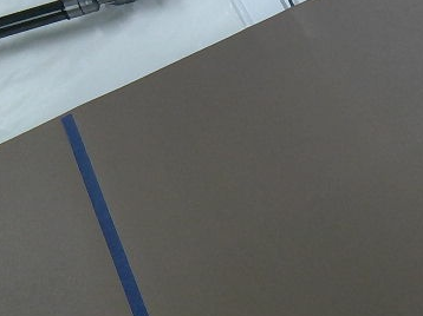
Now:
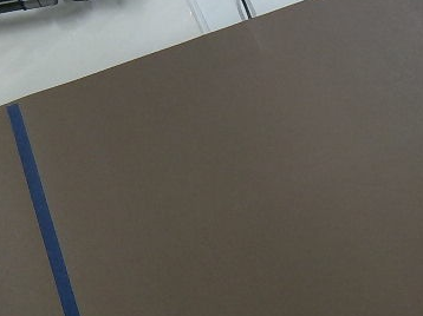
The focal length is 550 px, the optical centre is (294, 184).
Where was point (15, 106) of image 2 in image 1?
[70, 117]
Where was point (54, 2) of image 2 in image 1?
[97, 9]
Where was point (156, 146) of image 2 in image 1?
[211, 146]
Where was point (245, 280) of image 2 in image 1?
[313, 276]
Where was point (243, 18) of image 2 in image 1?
[286, 6]
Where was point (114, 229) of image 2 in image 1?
[176, 233]
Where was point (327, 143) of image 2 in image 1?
[387, 127]
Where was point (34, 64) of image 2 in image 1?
[83, 72]
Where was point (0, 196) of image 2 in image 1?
[63, 207]
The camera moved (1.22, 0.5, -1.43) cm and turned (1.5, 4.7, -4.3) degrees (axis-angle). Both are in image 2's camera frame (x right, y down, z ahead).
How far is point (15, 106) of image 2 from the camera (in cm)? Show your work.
In image 1: (70, 117)
Lens distortion: small
With the camera's turn undone = (70, 117) rotated by (-1.5, -4.7, 4.3) degrees = (22, 110)
Shift in x = 22 - 15 = 7 px, too small to triangulate
Estimated depth ≈ 45.4 cm
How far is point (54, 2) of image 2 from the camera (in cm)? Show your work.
In image 1: (97, 9)
Lens distortion: small
With the camera's turn undone = (97, 9) rotated by (-1.5, -4.7, 4.3) degrees = (60, 3)
Shift in x = 60 - 54 = 6 px, too small to triangulate
Estimated depth ≈ 59.0 cm
